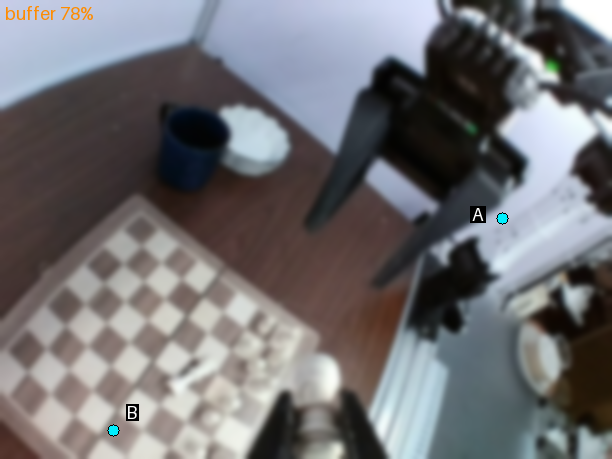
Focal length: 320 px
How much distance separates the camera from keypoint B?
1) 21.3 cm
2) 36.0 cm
1
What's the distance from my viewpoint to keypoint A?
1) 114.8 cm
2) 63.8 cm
2
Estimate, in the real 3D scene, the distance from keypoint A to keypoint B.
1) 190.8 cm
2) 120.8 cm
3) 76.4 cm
3
